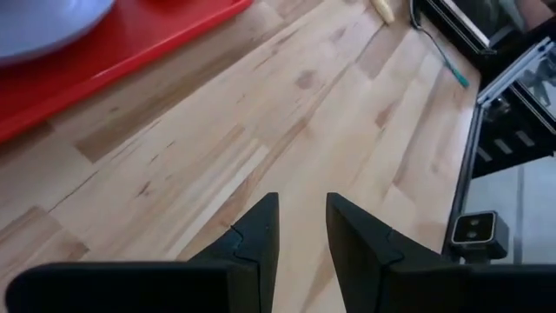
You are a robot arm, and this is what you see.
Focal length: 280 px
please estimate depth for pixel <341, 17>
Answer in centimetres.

42.4 cm

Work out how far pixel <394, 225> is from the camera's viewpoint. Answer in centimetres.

31.1 cm

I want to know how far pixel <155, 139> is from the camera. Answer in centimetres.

22.6 cm

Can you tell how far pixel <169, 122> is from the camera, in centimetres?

23.8 cm

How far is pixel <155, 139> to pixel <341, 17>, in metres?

0.341 m

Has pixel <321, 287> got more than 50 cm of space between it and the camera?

No

